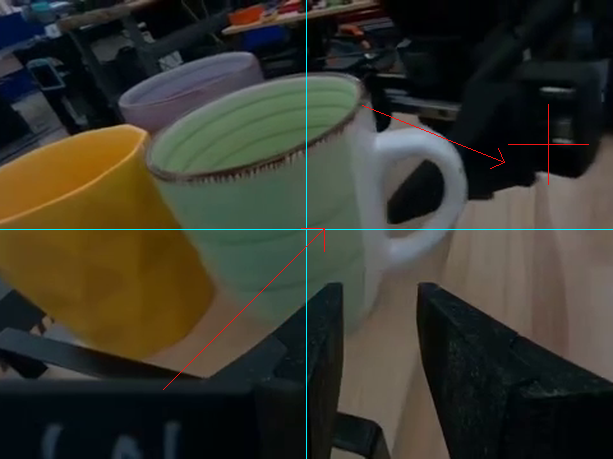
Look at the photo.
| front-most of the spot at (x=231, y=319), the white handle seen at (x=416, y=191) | The white handle seen at (x=416, y=191). |
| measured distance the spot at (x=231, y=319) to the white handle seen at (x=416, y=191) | 118mm. |
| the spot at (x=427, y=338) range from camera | 91mm. |
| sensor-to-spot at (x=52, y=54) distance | 3625mm. |
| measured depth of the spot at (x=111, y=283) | 187mm. |
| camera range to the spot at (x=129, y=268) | 189mm. |
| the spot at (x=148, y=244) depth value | 193mm. |
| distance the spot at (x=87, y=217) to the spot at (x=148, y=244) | 30mm. |
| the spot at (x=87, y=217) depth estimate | 169mm. |
